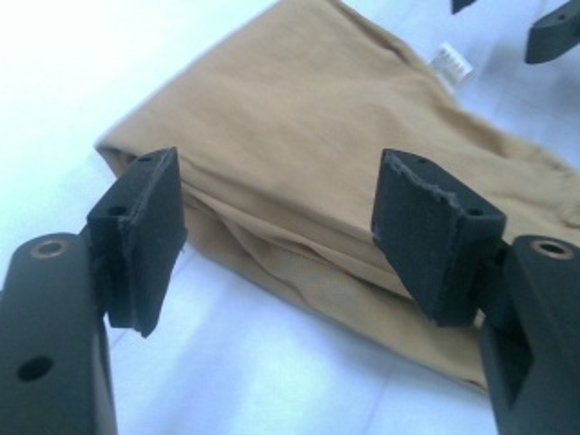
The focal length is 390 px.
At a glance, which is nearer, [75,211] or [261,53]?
[75,211]

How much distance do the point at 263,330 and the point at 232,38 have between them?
0.144 meters

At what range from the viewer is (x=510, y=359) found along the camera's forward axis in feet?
0.255

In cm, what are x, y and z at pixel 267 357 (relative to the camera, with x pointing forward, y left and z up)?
(15.1, 0.9, -5.4)

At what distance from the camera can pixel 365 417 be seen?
14.8cm

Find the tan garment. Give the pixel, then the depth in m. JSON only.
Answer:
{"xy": [338, 154], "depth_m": 0.178}

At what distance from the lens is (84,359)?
0.164 ft

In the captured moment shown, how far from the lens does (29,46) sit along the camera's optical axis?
214mm

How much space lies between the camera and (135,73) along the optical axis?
22.1 cm

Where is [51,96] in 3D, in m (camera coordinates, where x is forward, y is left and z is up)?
(0.197, 0.127, 0.064)

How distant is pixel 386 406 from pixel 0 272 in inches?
6.20

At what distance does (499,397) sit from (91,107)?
8.28 inches

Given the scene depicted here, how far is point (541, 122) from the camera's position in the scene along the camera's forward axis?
11.12 inches

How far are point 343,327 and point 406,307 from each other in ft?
0.091

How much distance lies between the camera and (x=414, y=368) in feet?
0.533

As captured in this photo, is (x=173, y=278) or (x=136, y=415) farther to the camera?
(x=173, y=278)

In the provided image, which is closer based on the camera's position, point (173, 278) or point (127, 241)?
point (127, 241)

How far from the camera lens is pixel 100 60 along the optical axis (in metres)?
0.220
